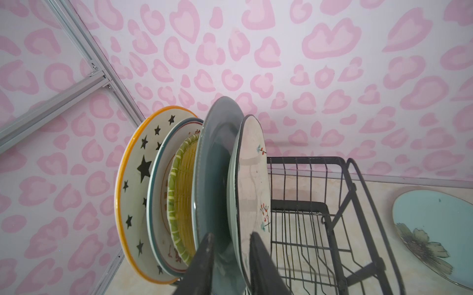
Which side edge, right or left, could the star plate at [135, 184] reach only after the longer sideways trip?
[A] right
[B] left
[A]
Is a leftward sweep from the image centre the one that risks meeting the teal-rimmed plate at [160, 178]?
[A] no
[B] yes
[B]
